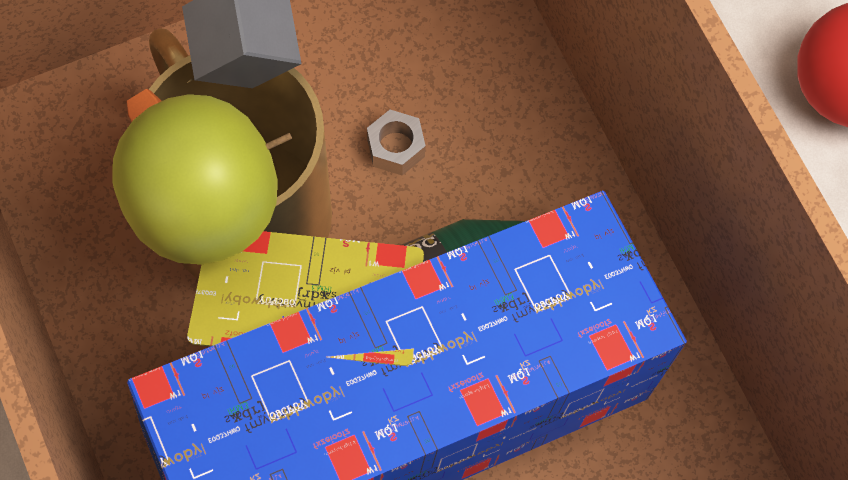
**What is the distance between the camera and the nut at (396, 126)?**
roughly 75.3 centimeters

**What's the z-distance of the cube at (240, 40) from the camera?**
roughly 61.8 centimeters

**From the camera, how far is the box at (471, 382)?**
roughly 58.7 centimeters

**What's the depth to point (567, 173)?**
roughly 75.4 centimeters

